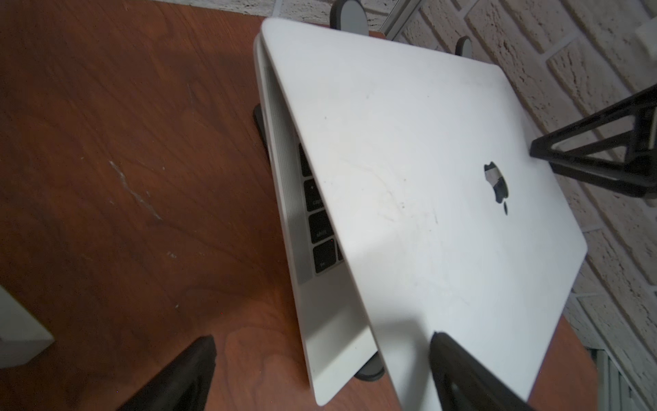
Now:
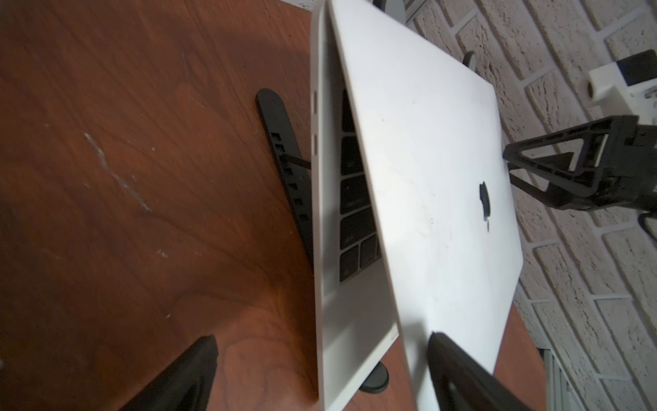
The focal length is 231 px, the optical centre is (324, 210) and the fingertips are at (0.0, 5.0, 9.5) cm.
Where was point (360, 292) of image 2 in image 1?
[343, 281]
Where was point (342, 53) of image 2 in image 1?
[277, 72]
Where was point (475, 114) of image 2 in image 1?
[473, 96]
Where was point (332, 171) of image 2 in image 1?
[294, 174]
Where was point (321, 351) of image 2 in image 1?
[304, 341]
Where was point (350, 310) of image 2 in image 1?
[336, 300]
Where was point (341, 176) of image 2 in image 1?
[303, 177]
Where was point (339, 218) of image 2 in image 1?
[307, 215]
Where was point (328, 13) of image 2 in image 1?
[262, 42]
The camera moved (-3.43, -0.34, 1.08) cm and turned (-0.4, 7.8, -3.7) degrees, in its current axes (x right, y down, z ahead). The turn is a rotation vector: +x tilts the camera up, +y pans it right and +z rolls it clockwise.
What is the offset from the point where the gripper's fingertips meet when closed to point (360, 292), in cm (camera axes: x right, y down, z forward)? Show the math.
Same point in image 1: (343, 281)
Lens distortion: small
With the camera's turn undone = (343, 281) rotated by (0.4, -7.8, 3.7) degrees = (307, 279)
Disparity in x = 307 − 360 = -53 px
Pixels from centre = 307 − 324 = -17 px
Depth = (focal length × move right − pixels from centre × move ahead) / disparity = (231 × (-3.43) − (-17) × 1.08) / (-53) = (-792.33 − (-18.36)) / (-53) = -773.97 / (-53) = 14.6 cm
Right of the camera ≈ 2.3 cm
Down from the camera ≈ 4.8 cm
Offset = (right, down, depth) − fingertips = (2.3, 4.8, 14.6) − (0.0, 5.0, 9.5) = (2.3, -0.2, 5.1) cm
Is that point where the fingertips would close? no
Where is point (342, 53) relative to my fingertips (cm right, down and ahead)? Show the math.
Same point in image 1: (277, 72)
Lens distortion: small
With the camera's turn undone = (277, 72) rotated by (0.4, -7.8, 3.7) degrees = (252, 61)
Disparity in x = 252 − 342 = -90 px
Pixels from centre = 252 − 324 = -72 px
Depth = (focal length × move right − pixels from centre × move ahead) / disparity = (231 × (-3.43) − (-72) × 1.08) / (-90) = (-792.33 − (-77.76)) / (-90) = -714.57 / (-90) = 7.9 cm
Right of the camera ≈ 0.6 cm
Down from the camera ≈ -5.1 cm
Offset = (right, down, depth) − fingertips = (0.6, -5.1, 7.9) − (0.0, 5.0, 9.5) = (0.6, -10.1, -1.6) cm
Is that point where the fingertips would close? no
